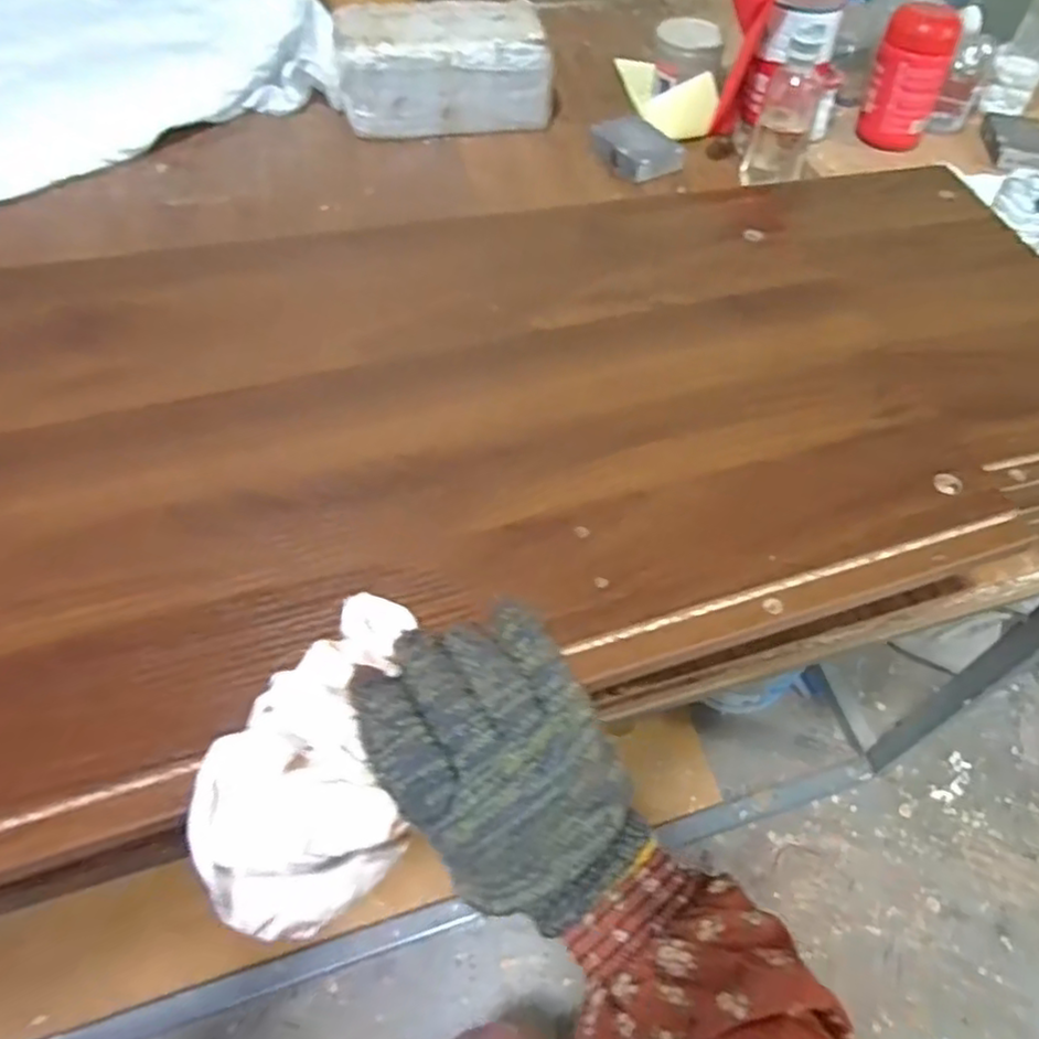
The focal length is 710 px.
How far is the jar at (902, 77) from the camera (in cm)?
86.5
